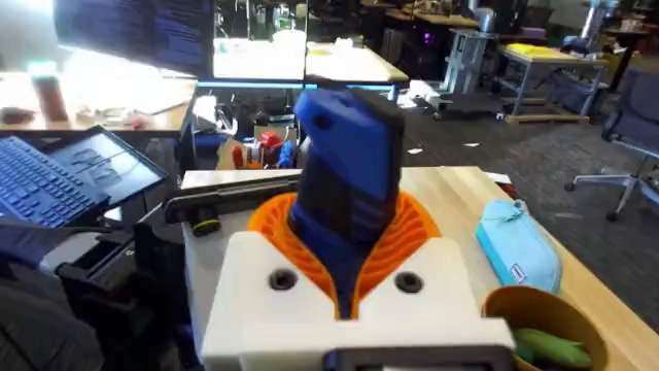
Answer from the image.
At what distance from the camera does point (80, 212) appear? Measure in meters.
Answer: approx. 0.726 meters
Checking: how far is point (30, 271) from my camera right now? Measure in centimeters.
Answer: approx. 36.1 centimeters
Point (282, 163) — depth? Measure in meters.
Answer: approx. 1.194 meters
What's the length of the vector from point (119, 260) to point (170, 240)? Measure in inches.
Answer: approx. 4.1 inches
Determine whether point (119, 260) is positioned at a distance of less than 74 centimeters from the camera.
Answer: yes
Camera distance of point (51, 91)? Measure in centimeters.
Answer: approx. 130.6 centimeters
